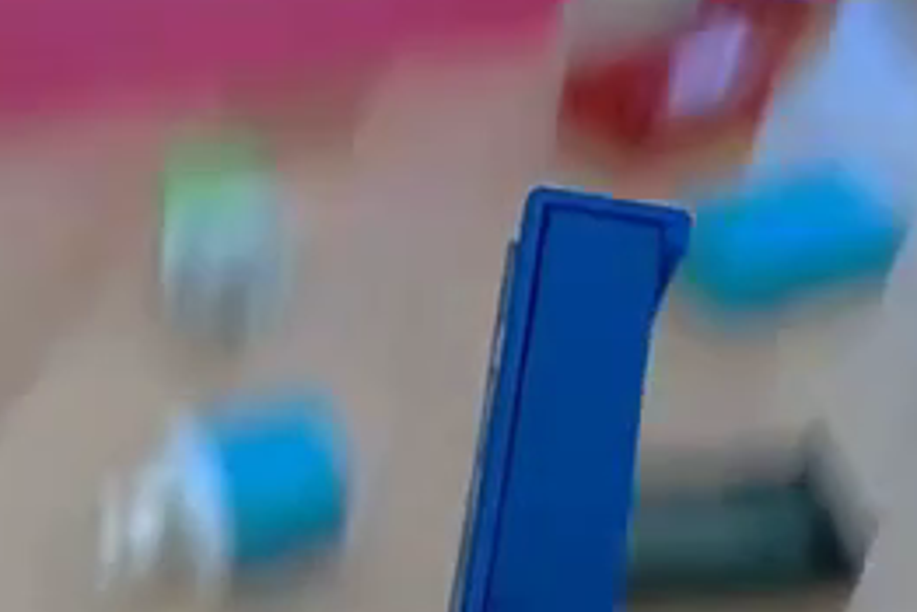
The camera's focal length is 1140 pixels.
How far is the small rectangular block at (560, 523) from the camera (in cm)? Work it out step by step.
Actual span: about 1.4 cm
Opposite edges: (470, 512), (623, 531)
Span in pixels = sqrt((623 - 470)^2 + (531 - 512)^2) = 154 px
Distance = focal length * actual span / span in pixels = 1140 * 1.4 / 154 = 10.4 cm
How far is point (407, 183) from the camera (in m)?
0.37
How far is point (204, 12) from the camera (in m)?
0.37
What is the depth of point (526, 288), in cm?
10.5
